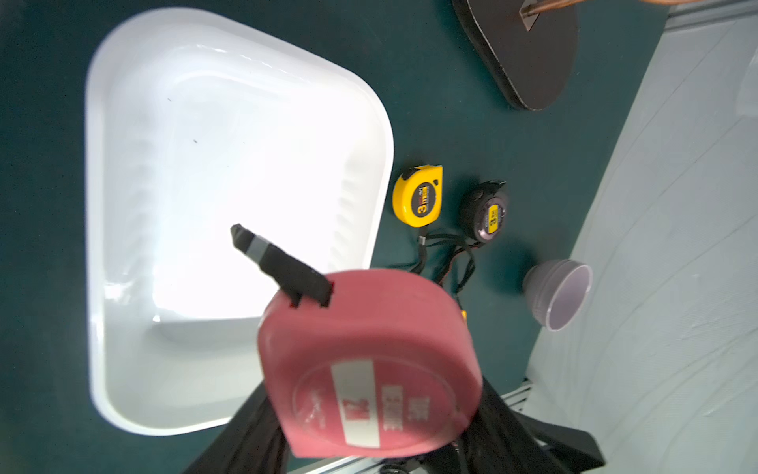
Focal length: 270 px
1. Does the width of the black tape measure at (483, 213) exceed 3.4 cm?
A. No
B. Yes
B
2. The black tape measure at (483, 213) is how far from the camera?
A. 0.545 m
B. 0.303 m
B
